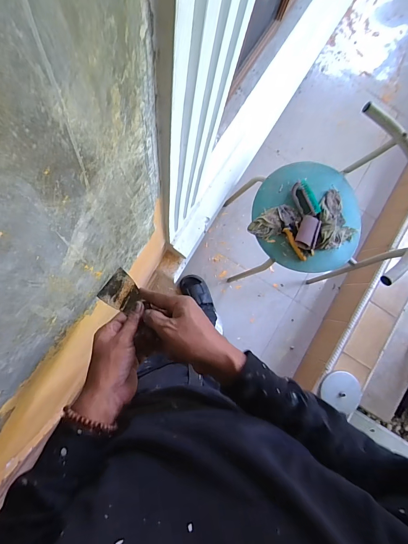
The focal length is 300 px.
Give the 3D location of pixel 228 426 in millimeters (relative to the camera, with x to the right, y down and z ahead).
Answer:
(25, 160, 314)

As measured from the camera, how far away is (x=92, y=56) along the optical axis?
0.163 m

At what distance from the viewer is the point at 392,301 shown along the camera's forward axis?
1246mm

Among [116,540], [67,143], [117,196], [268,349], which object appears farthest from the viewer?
[268,349]

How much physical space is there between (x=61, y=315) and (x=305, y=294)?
1.229 meters

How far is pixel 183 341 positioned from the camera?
0.362 m

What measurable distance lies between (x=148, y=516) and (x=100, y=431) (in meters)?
0.146

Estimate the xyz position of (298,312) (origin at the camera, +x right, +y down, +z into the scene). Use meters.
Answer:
(0.442, 0.192, 1.420)

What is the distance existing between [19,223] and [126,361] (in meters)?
0.245

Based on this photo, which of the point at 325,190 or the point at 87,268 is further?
the point at 325,190

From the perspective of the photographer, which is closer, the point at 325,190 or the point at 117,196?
the point at 117,196

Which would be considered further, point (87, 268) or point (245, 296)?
point (245, 296)

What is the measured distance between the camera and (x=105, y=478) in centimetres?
28.3

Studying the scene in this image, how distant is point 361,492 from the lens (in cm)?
23.5

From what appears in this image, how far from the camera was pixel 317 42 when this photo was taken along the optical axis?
120.5cm

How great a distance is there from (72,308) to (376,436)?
1.562 metres

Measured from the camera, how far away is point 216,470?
0.865 ft

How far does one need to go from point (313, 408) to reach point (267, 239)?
2.319ft

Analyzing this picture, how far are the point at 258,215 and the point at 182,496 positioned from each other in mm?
884

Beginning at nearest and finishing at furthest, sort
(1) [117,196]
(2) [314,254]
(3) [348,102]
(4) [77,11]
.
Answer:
(4) [77,11] < (1) [117,196] < (2) [314,254] < (3) [348,102]

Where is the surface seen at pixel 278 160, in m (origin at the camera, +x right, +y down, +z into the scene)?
(0.362, -0.542, 1.477)

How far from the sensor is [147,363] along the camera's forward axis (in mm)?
591

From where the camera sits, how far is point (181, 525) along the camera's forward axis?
0.224 metres
